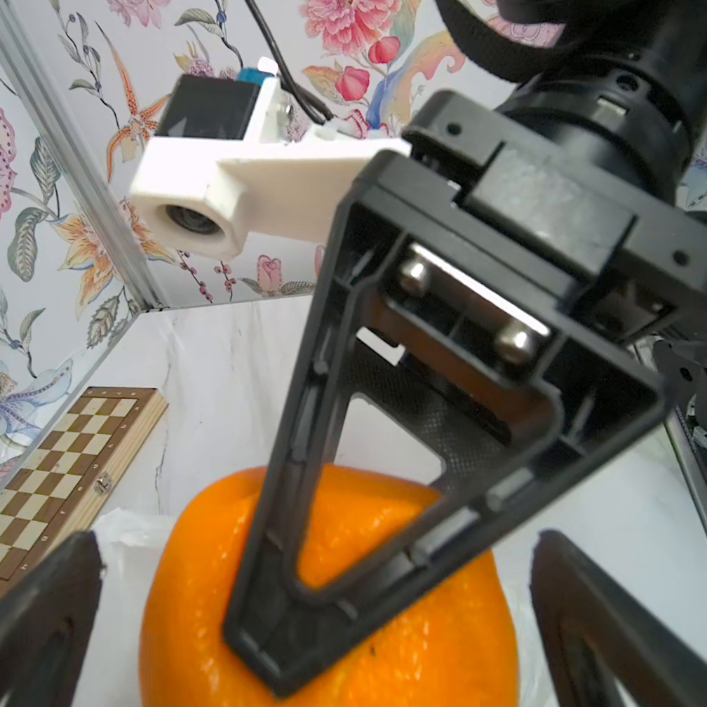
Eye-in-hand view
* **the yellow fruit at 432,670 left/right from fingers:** 2.0cm right
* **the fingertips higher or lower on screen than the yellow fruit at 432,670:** higher
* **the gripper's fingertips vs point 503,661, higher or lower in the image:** higher
